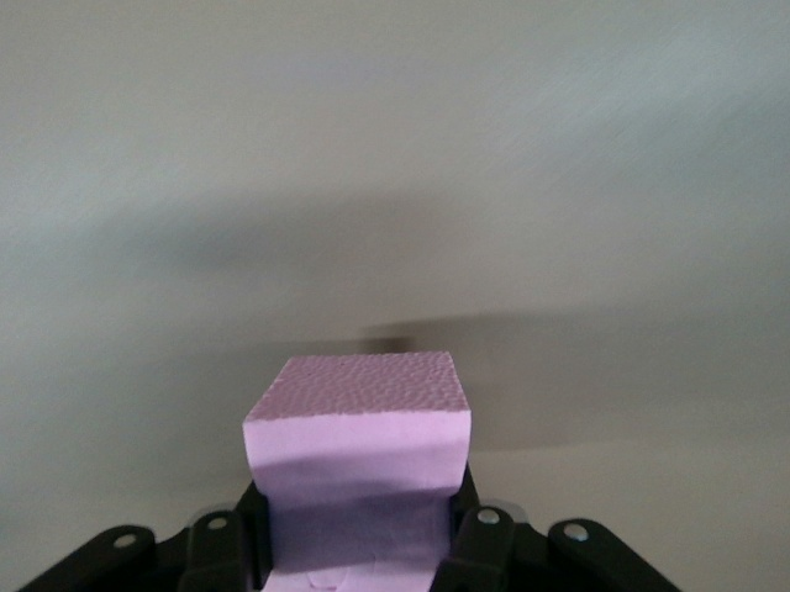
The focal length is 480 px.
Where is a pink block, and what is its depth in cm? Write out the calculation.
Position in the image: (358, 438)
Endpoints: (252, 472), (462, 472)
Apparent size = 462 - 252 = 210 px
Physical size ≈ 5.4 cm
Distance = focal length * physical size / apparent size = 480 * 5.4 / 210 = 12.3 cm
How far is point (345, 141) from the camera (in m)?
0.195
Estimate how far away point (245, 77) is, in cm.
19.2
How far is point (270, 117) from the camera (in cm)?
19.5
